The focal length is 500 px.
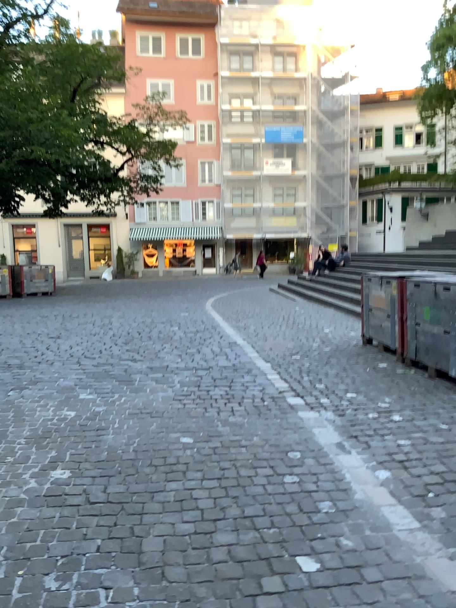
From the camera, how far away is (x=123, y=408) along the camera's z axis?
3969mm

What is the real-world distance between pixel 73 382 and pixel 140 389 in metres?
0.65

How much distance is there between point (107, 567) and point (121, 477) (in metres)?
0.79

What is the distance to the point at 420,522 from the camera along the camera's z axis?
2.36m

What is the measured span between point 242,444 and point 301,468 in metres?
0.49

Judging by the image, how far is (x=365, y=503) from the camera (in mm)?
2529

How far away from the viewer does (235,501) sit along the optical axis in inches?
100

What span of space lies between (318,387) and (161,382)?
1442 millimetres

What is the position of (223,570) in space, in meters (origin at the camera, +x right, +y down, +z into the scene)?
(-0.02, 1.09, 2.03)

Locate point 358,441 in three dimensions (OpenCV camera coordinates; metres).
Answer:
(0.86, 0.95, 3.31)

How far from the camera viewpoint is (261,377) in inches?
191

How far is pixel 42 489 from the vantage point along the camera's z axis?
264 cm

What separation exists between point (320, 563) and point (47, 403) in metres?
2.66

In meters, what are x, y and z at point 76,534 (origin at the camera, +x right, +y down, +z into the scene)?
(-0.67, 1.05, 2.25)

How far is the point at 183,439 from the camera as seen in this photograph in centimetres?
336

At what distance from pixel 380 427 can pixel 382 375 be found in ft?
4.29

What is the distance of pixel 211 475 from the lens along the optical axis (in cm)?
284

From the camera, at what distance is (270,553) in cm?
213
